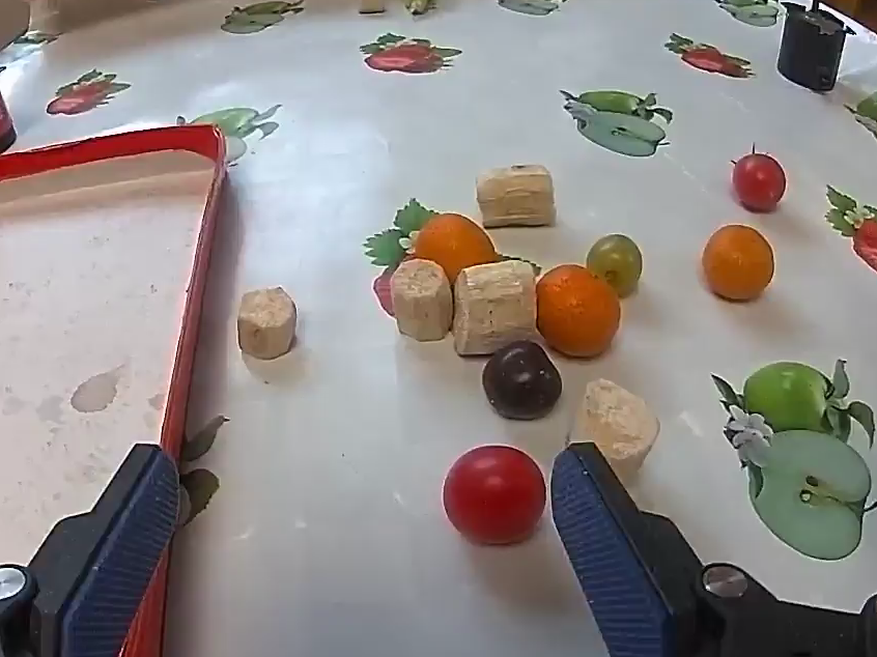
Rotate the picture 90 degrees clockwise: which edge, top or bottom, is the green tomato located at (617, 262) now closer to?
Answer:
bottom
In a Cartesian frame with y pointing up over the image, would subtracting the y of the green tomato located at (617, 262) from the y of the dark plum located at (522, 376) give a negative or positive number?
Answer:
negative
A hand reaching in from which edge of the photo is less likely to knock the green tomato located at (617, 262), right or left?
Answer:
left
